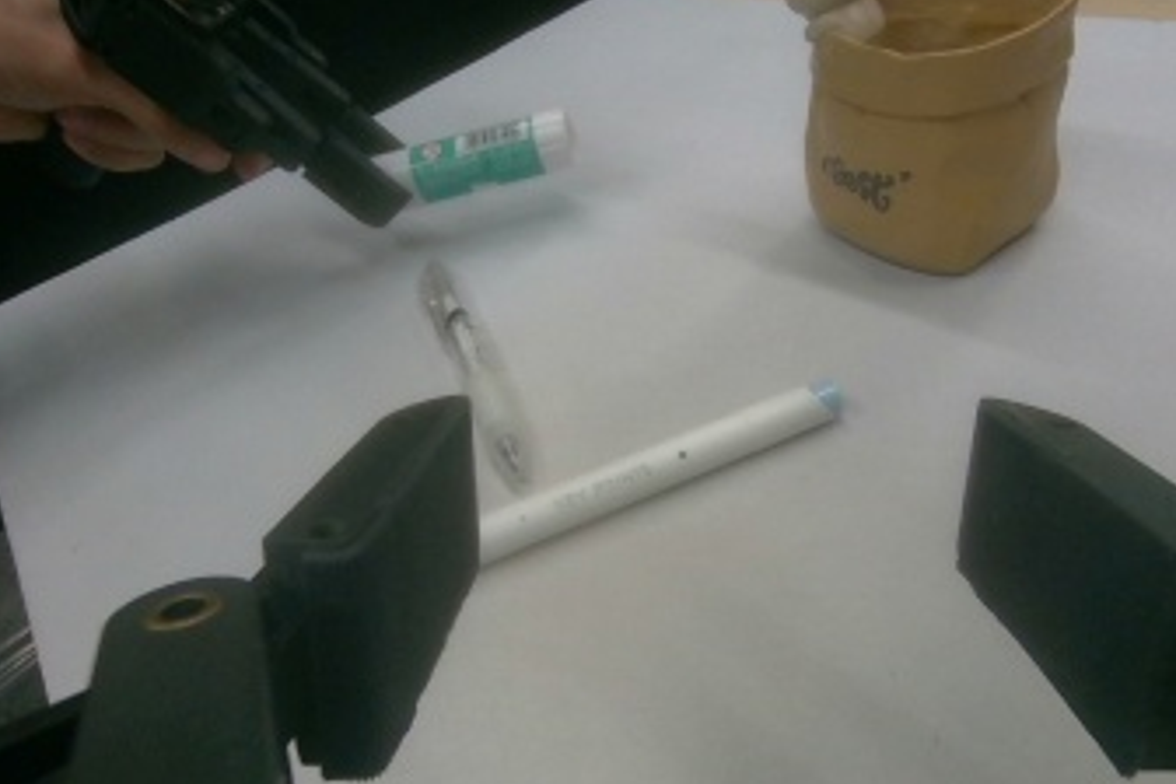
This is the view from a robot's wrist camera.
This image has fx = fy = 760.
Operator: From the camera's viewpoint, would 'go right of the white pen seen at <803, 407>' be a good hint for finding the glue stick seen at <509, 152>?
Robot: no
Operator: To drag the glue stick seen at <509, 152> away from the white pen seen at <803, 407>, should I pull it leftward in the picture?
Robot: yes
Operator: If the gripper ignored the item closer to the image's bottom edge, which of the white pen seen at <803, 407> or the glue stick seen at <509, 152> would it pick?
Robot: the glue stick
